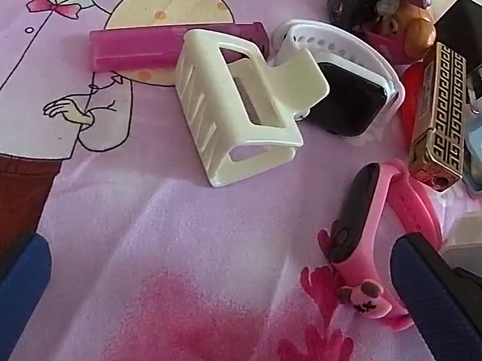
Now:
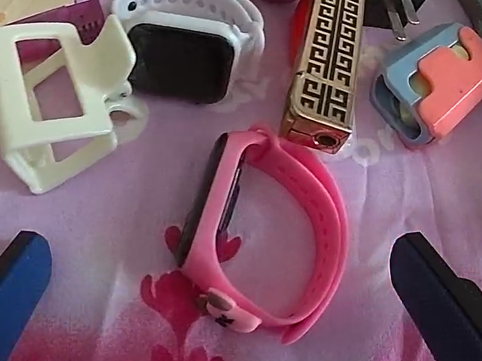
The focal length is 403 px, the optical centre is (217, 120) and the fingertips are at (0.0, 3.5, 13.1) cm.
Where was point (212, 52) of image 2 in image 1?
[362, 96]
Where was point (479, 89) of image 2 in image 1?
out of view
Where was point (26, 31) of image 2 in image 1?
[224, 40]
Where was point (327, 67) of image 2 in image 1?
[447, 127]
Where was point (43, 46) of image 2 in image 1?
[233, 57]
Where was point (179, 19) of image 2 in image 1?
[352, 66]
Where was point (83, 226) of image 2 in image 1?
[255, 221]
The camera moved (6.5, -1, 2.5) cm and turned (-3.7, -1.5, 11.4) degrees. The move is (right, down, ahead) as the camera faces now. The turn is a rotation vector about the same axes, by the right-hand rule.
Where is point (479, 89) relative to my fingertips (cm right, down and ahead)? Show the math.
In image 1: out of view, so can't triangulate
Estimated depth ≈ 15.2 cm
Right of the camera ≈ 11.7 cm
Down from the camera ≈ -1.4 cm
From the fingertips = (right, down, depth) − fingertips = (11.7, -1.4, 15.2) − (0.0, 3.5, 13.1) = (11.7, -4.9, 2.1) cm
Between the fingers? no
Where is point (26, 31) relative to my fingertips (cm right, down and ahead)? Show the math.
In image 1: (224, 40)
Lens distortion: too large to triangulate
Estimated depth ≈ 12.4 cm
Right of the camera ≈ -6.5 cm
Down from the camera ≈ -3.1 cm
From the fingertips = (right, down, depth) − fingertips = (-6.5, -3.1, 12.4) − (0.0, 3.5, 13.1) = (-6.5, -6.6, -0.7) cm
Between the fingers? no
